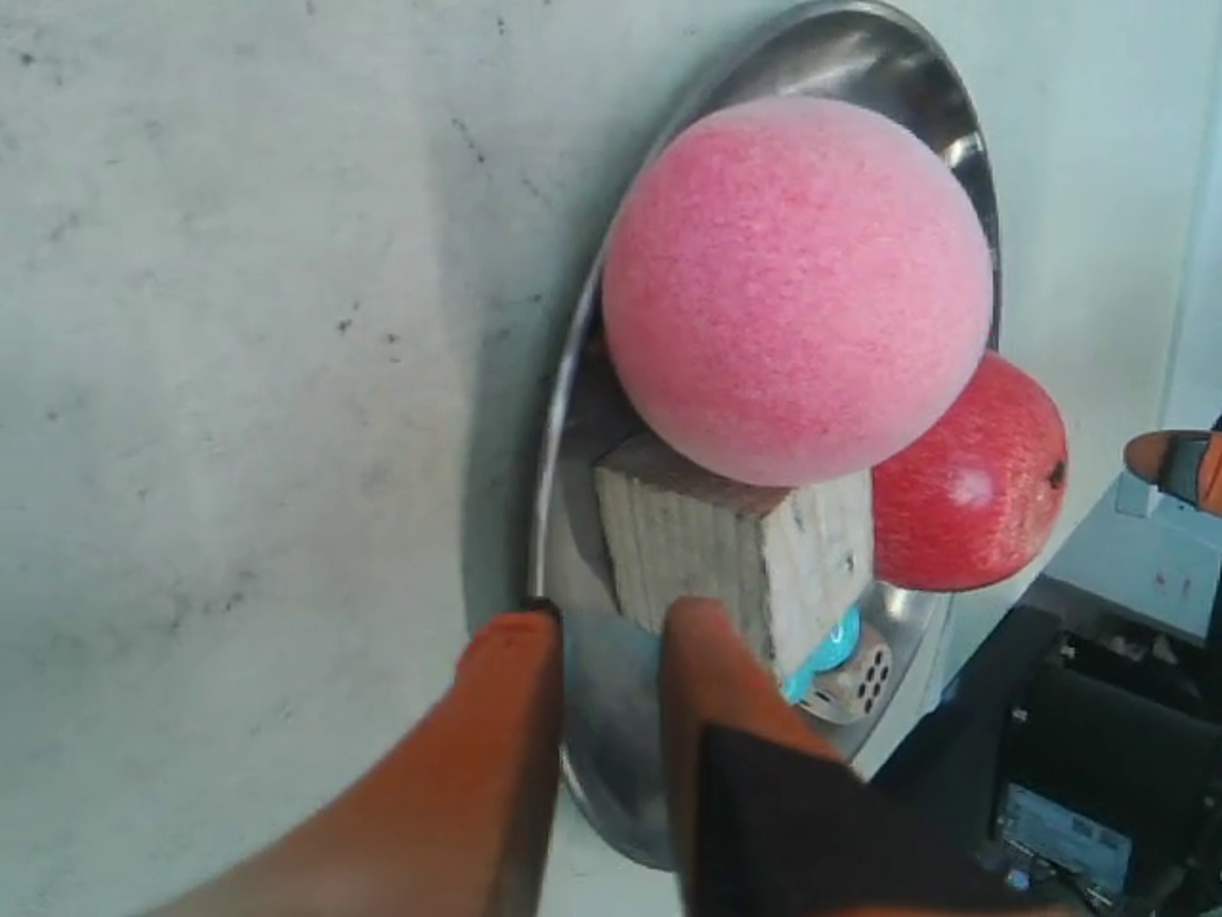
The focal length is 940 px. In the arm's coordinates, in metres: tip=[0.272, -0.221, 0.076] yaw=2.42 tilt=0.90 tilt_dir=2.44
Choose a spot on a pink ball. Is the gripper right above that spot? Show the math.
Pink ball: at (799, 272)
Going straight down, the gripper lands at: (273, 506)
Offset right in the image ≈ 0.062 m
Offset up in the image ≈ 0.040 m
Image right, in the arm's axes = (cos(yaw), sin(yaw)) = (cos(2.42), sin(2.42)) = (-0.751, 0.661)
Image up, in the arm's axes = (-sin(yaw), cos(yaw)) = (-0.661, -0.751)
Move = offset right × image right + offset up × image up = 0.062 × (-0.751, 0.661) + 0.040 × (-0.661, -0.751) = (-0.073, 0.011) m
Target = tip + move = (0.272, -0.221) + (-0.073, 0.011) = (0.199, -0.210) m
Distance to move = √((-0.073)² + 0.011²) = 0.074 m
Lined up (within 0.02 m)? 0.074 ≥ 0.02, so no
